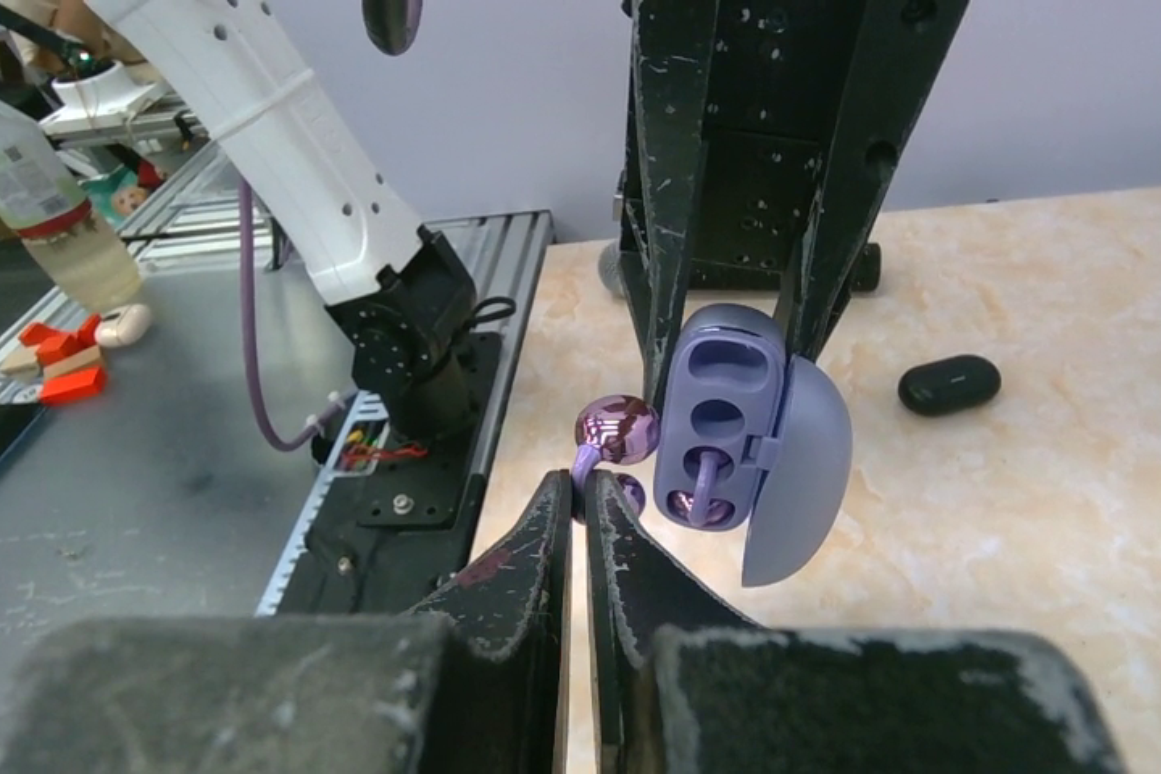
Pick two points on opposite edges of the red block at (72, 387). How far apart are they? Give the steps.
True size: about 5.6 cm
Endpoints: (41, 395), (105, 379)
Size in the image = sqrt((105 - 41)^2 + (395 - 379)^2) = 66 px
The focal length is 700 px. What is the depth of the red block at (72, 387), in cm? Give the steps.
Distance from the camera = focal length * true size / size in the image = 700 * 5.6 / 66 = 59.4 cm
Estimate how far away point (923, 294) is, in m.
0.560
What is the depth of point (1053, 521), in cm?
39.9
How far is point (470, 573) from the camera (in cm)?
9.1
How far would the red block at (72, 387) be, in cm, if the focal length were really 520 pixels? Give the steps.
Distance from the camera = focal length * true size / size in the image = 520 * 5.6 / 66 = 44.1 cm
